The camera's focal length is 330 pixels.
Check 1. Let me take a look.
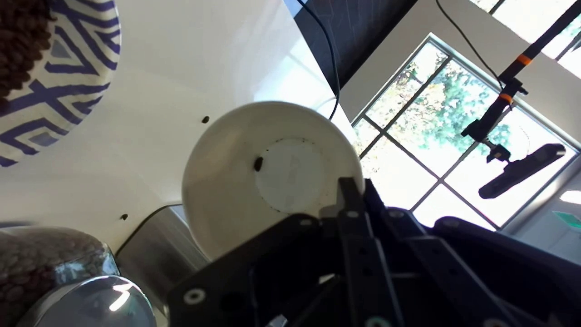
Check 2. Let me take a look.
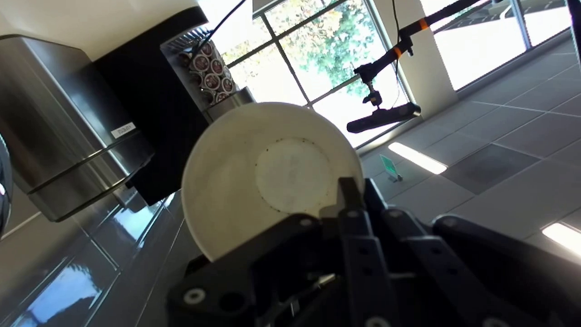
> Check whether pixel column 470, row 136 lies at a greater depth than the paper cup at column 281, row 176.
Yes.
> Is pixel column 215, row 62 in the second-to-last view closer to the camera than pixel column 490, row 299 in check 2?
No.
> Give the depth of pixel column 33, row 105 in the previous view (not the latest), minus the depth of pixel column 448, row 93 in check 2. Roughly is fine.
-3728 mm.
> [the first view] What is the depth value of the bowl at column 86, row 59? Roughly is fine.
202 mm.
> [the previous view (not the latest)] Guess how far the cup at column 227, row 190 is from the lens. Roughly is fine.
196 mm.
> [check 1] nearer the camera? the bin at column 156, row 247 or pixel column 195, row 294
Pixel column 195, row 294.
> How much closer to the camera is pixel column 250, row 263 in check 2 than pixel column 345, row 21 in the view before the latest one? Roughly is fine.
2677 mm.
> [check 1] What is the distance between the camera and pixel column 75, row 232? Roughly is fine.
299 mm.
